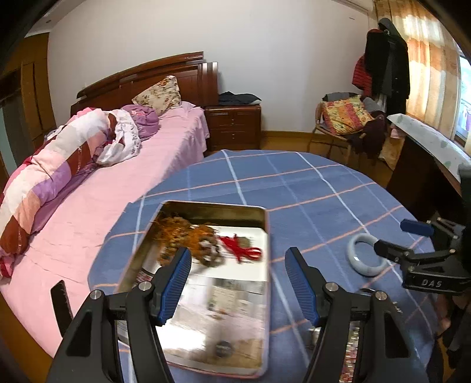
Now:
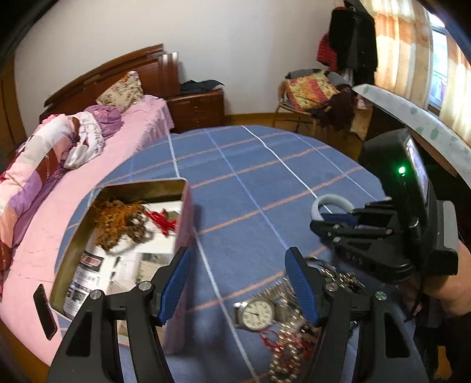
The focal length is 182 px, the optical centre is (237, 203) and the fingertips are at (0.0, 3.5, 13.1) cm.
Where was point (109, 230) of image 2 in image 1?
[175, 250]
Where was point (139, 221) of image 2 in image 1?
[208, 244]
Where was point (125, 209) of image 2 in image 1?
[191, 228]
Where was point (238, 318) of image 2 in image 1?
[312, 341]
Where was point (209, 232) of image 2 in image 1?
[281, 261]
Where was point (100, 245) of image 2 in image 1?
[164, 265]
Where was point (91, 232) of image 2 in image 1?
[150, 249]
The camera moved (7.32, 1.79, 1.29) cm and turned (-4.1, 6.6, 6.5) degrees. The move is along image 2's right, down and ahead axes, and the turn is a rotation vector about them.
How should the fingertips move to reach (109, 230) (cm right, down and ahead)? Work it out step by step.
Same point in image 1: (175, 250)
Lens distortion: too large to triangulate
Depth by eye ≈ 19.3 cm
Right of the camera ≈ -16.8 cm
Down from the camera ≈ 3.5 cm
From the fingertips = (right, down, depth) − fingertips = (-16.8, 3.5, 19.3) − (0.0, 3.5, 13.1) = (-16.8, 0.0, 6.2) cm
If I closed now, would that point be between the fingertips? no
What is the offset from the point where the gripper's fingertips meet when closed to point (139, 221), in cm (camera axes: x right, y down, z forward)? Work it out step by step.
Same point in image 1: (208, 244)
Lens distortion: too large to triangulate
Depth by eye ≈ 20.3 cm
Right of the camera ≈ -12.3 cm
Down from the camera ≈ 2.3 cm
From the fingertips = (right, down, depth) − fingertips = (-12.3, 2.3, 20.3) − (0.0, 3.5, 13.1) = (-12.3, -1.2, 7.2) cm
If I closed now, would that point be between the fingertips? no
